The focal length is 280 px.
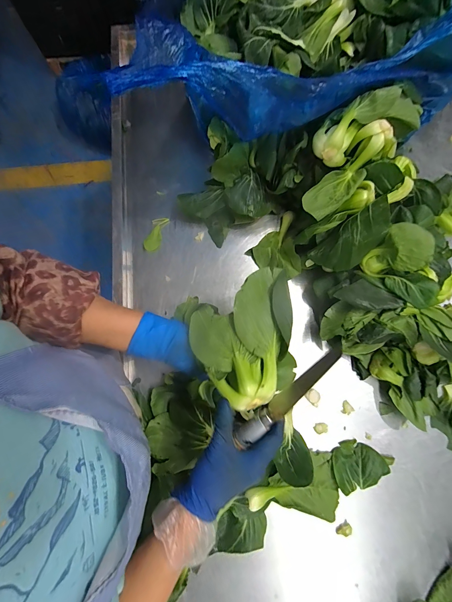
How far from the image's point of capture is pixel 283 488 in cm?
42.9

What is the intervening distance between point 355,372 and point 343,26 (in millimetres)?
568

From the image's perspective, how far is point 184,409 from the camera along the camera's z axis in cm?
43.5

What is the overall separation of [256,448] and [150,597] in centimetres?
16.9

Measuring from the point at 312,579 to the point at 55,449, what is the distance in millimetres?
451

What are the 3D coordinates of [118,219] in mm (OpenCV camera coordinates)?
(-201, -153, 517)

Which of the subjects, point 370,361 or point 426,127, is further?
point 426,127

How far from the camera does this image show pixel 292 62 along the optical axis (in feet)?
1.38

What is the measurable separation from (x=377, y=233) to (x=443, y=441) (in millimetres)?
361

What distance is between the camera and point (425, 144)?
56.7 cm

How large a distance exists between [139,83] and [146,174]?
264 millimetres

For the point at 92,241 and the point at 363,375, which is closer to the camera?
the point at 363,375

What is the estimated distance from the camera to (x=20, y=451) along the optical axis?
180mm

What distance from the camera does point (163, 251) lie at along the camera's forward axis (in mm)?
517

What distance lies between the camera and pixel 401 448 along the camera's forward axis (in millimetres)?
454

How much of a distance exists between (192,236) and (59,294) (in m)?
0.27

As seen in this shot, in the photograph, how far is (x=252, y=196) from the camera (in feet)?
1.58

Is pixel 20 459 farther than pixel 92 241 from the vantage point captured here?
No

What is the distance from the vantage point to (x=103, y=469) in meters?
0.24

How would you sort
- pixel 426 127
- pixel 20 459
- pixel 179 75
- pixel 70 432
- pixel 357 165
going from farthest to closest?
pixel 426 127, pixel 357 165, pixel 179 75, pixel 70 432, pixel 20 459

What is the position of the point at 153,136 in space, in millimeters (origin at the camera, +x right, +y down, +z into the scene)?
(-146, -330, 554)

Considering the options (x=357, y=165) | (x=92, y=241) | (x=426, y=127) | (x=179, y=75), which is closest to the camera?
(x=179, y=75)

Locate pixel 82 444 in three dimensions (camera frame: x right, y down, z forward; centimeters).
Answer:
(-11.6, 11.5, 22.3)
